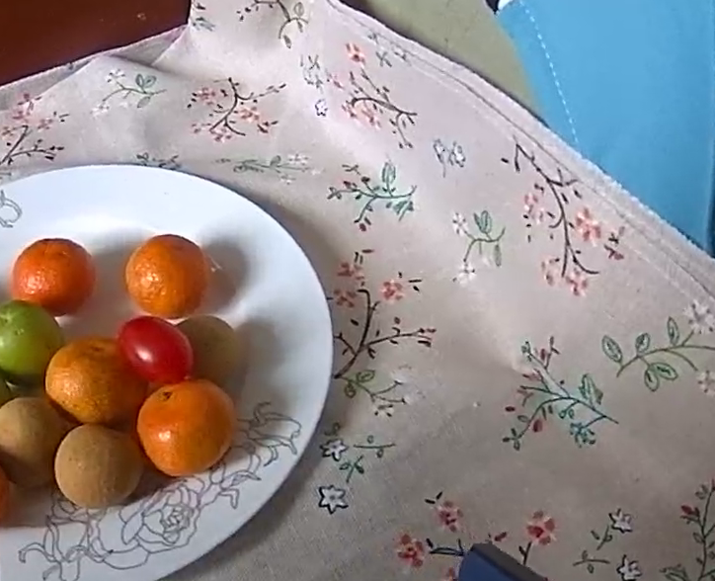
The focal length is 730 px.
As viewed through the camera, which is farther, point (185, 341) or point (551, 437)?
point (551, 437)

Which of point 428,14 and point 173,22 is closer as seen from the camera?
point 428,14

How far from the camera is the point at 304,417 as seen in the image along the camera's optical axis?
0.24 meters

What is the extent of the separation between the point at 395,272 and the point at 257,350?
76 millimetres

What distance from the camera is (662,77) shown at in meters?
0.19

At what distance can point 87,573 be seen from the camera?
0.20 meters

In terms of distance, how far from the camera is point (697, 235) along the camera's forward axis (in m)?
0.20

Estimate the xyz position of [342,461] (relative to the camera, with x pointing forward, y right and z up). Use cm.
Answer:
(24.1, -0.5, -5.7)

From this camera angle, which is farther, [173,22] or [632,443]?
[173,22]

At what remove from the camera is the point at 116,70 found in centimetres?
38.4

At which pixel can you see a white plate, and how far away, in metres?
(286, 307), 0.280 metres

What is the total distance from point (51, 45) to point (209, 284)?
0.20 metres

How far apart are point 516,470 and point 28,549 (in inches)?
6.59

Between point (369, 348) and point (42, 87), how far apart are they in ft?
0.83

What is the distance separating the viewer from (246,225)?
1.008ft

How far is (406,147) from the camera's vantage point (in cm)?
32.3

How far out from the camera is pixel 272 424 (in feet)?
0.80

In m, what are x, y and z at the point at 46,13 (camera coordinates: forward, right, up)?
(0.363, -0.165, 0.159)
